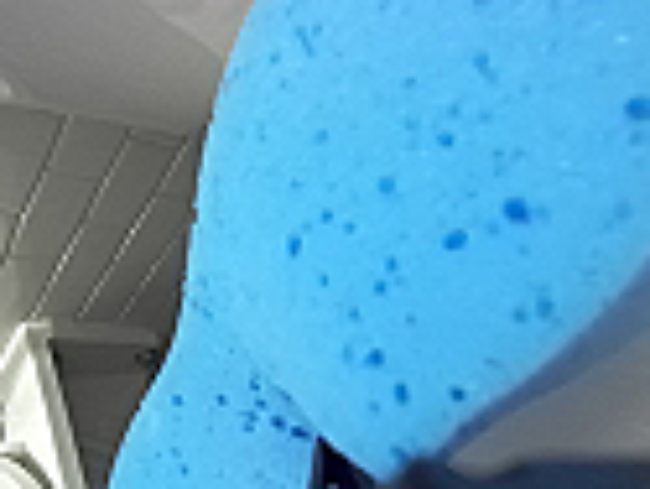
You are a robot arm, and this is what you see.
Which would the camera see as farther away: pixel <106, 408> or pixel <163, 205>?
Pixel <106, 408>

Okay, pixel <163, 252> versus pixel <195, 44>: which one's closer to the camera?
Pixel <195, 44>

From where this photo was taken, how far away is pixel <44, 340>?
Approx. 72.9 centimeters

distance from camera to pixel <174, 273>?
Approx. 83.8 centimeters

In this picture, how far from the camera is pixel <7, 340>?
Approx. 73.8 centimeters

